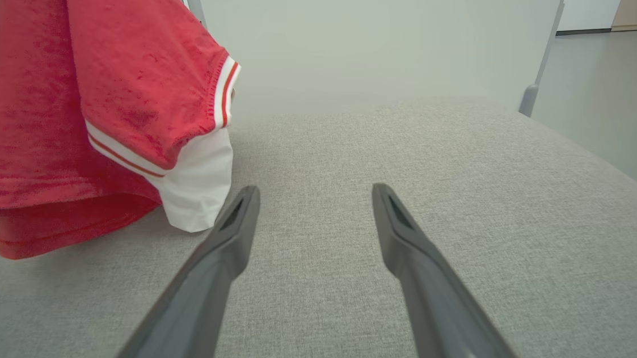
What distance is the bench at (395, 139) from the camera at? Around 36.4 centimeters.
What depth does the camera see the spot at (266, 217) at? Around 25.7 centimeters.
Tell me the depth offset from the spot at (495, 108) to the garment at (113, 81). Around -29.6 centimeters.
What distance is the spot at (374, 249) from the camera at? Around 22.7 centimeters.
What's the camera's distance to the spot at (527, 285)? Around 20.2 centimeters.
